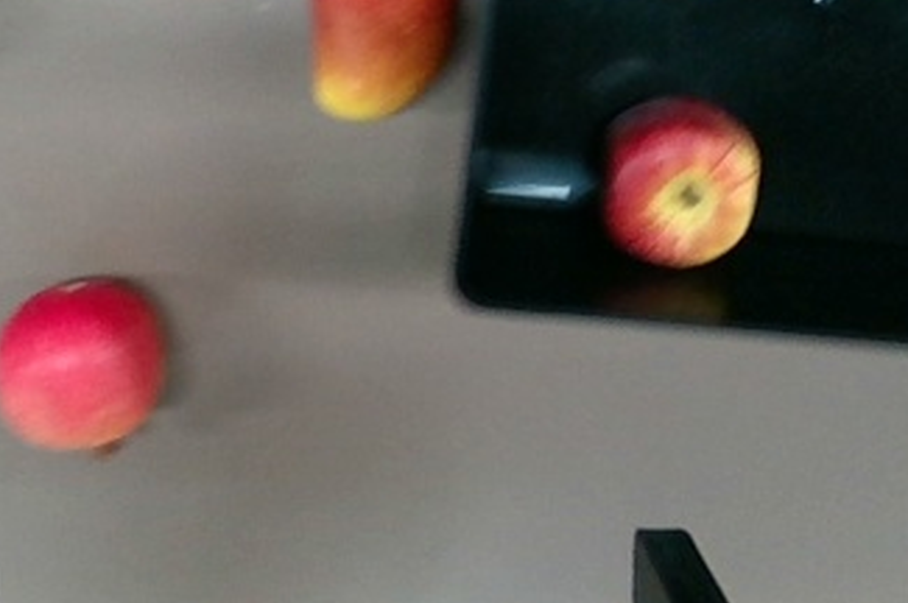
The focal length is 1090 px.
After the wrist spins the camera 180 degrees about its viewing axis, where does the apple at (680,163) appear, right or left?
left
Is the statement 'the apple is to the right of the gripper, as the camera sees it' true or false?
true
